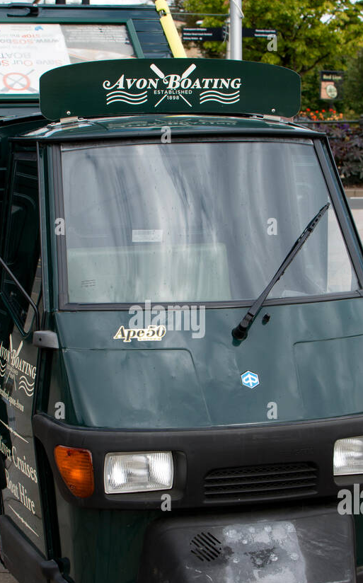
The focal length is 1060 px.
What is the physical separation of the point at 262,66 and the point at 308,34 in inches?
1608

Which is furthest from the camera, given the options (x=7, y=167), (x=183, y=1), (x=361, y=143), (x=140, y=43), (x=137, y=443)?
(x=183, y=1)

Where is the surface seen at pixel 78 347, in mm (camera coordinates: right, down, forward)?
(-370, 200, 3834)

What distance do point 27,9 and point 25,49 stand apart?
0.57 meters

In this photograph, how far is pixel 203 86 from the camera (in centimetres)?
454

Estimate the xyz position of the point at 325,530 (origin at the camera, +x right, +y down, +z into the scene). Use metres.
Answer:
(0.52, 0.86, 3.78)

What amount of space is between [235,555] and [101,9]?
425 cm

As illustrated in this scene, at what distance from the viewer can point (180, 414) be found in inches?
146

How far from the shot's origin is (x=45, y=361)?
3954 millimetres

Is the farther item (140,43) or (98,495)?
(140,43)

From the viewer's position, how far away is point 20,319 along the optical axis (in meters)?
4.30

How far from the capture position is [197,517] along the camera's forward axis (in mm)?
3716

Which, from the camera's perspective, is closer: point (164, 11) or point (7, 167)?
point (7, 167)

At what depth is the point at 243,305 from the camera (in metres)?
4.00

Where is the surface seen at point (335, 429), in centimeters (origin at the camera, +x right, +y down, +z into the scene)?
(55, 49, 379)

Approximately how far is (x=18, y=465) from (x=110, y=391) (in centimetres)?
83

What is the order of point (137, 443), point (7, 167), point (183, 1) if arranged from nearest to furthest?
1. point (137, 443)
2. point (7, 167)
3. point (183, 1)

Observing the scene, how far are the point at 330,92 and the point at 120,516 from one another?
1537 inches

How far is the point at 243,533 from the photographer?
3686 mm

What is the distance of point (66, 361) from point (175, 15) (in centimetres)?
4761

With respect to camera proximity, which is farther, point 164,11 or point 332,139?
point 332,139

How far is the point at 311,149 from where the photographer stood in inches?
174

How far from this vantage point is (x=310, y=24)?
44557mm
